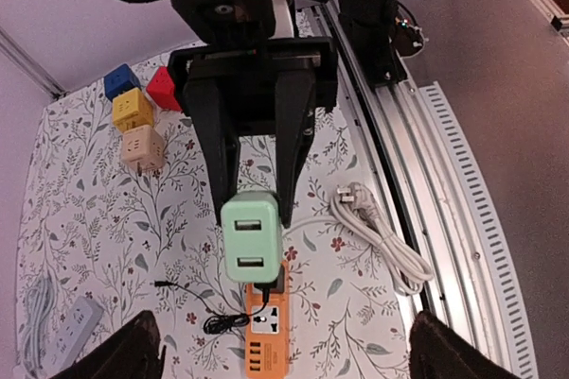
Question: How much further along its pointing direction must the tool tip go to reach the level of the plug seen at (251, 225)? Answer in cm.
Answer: Estimated 5.8 centimetres.

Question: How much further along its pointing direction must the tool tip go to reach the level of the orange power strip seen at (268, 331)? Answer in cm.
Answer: Estimated 17.6 centimetres.

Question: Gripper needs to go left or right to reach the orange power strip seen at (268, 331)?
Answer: I'm going with left.

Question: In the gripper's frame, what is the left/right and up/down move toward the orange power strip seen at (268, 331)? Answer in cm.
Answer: Move the gripper 1.9 centimetres to the left and 24.2 centimetres down.

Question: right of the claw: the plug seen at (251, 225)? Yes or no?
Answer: no

